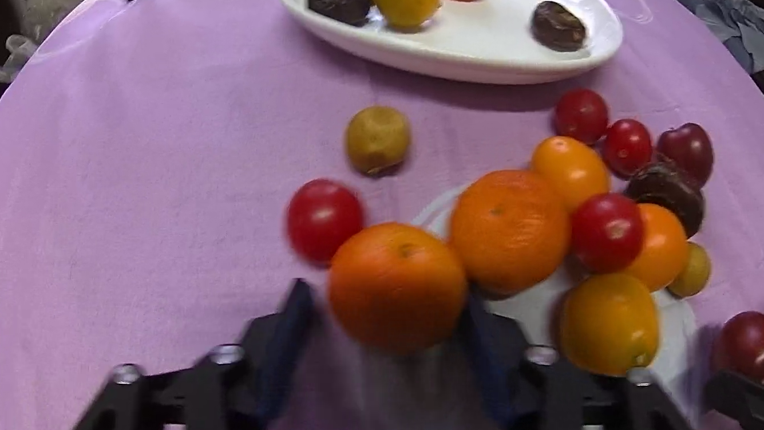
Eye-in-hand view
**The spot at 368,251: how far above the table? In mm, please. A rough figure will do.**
30

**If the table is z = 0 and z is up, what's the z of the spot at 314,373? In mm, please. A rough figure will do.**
0

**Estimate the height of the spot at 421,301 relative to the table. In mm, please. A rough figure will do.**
29

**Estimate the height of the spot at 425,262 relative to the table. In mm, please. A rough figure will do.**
30

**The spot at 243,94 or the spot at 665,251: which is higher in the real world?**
spot at 665,251

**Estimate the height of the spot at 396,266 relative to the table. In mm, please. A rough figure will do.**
31

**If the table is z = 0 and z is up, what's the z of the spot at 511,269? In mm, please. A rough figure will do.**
23

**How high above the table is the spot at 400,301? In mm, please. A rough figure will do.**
30

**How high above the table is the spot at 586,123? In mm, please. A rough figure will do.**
17

